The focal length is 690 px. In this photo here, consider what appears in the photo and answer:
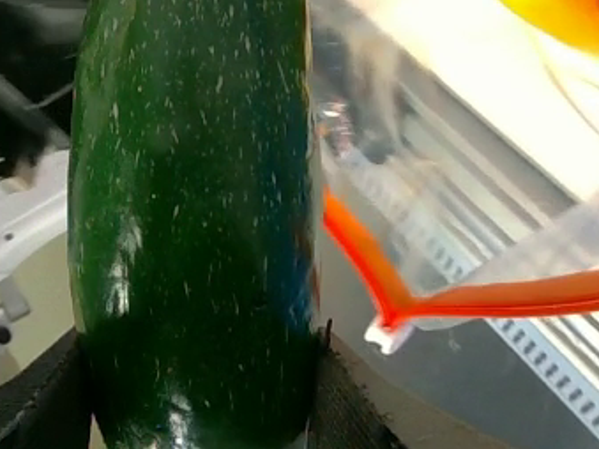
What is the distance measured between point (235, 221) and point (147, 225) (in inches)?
0.55

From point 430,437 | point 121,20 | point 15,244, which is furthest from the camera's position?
point 15,244

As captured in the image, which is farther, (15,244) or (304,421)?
(15,244)

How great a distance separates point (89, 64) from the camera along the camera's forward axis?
0.112 metres

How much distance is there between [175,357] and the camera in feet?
0.365

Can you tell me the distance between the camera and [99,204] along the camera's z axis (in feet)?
0.359

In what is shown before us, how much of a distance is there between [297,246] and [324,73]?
50.2cm

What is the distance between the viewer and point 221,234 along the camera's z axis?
0.353 ft

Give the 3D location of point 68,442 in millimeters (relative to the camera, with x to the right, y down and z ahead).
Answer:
(-38, 36, 108)

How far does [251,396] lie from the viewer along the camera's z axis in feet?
0.380

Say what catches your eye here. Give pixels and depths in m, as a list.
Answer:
- cucumber (197, 223): 0.107 m

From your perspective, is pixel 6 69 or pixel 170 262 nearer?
pixel 170 262

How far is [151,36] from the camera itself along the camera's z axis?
104 millimetres

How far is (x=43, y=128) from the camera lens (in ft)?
0.697

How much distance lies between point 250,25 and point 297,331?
5.2 centimetres

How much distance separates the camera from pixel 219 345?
112 mm

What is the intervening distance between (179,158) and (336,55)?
0.491 m

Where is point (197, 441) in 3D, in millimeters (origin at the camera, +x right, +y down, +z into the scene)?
(-17, 36, 115)
